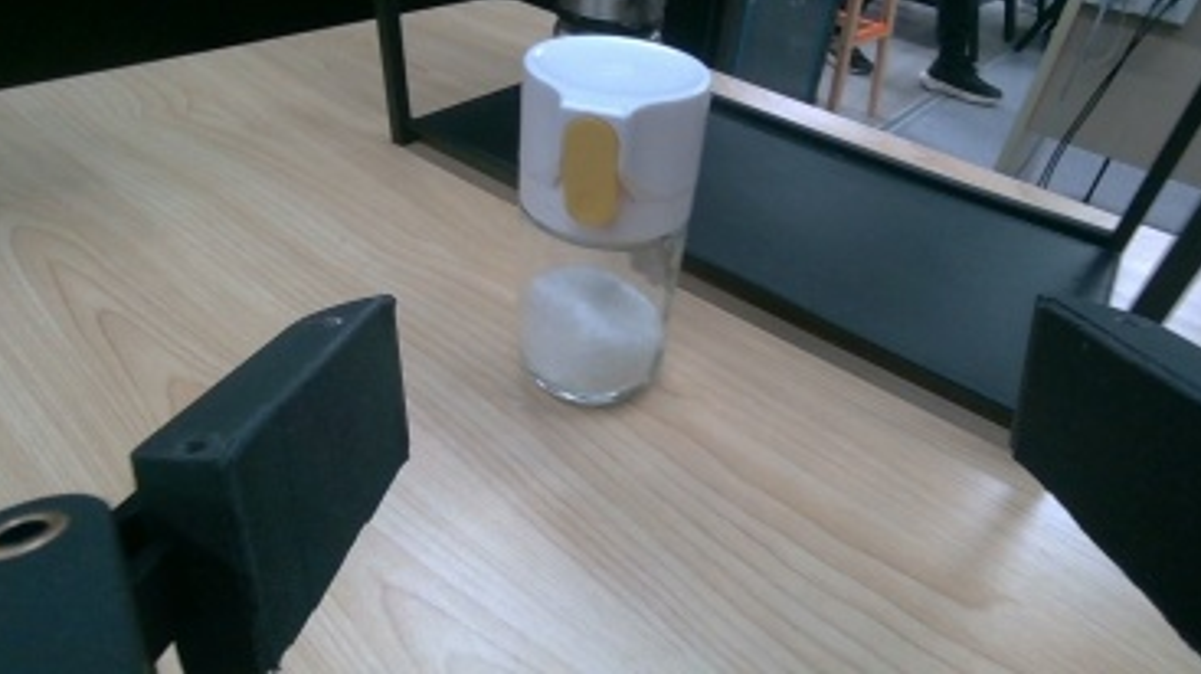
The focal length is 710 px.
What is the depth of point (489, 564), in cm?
22.1
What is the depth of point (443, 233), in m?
0.366
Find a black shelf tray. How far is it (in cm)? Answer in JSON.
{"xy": [878, 253], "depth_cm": 37.5}
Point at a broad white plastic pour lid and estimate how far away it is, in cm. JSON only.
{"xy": [613, 93], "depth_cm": 20.1}
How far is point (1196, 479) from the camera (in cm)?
6.9
